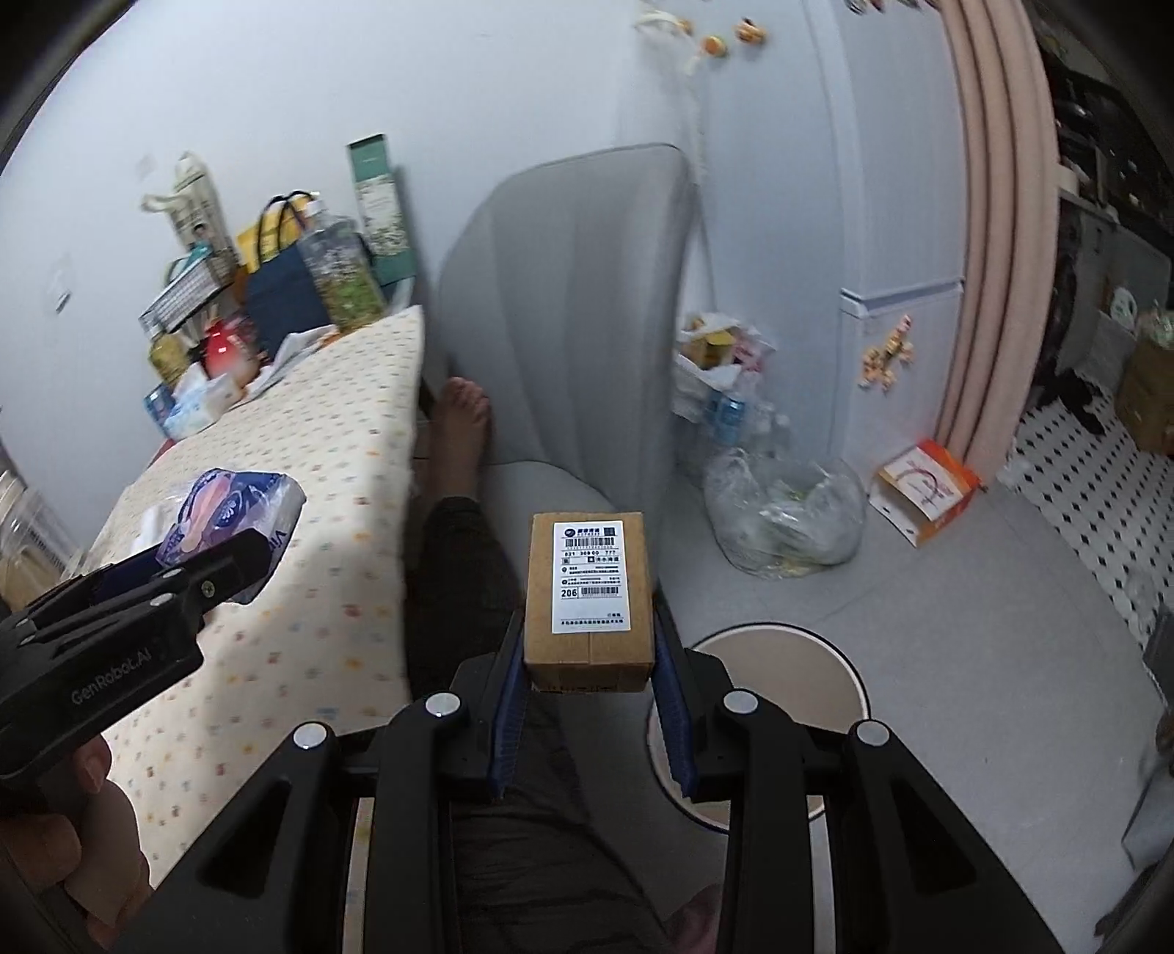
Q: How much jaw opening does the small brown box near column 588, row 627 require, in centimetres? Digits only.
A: 3.1
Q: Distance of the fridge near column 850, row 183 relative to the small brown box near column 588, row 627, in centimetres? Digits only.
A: 82.6
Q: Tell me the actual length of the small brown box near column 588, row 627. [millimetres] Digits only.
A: 48
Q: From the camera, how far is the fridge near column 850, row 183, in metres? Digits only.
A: 0.515
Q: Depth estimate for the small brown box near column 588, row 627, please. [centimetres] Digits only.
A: 10.6
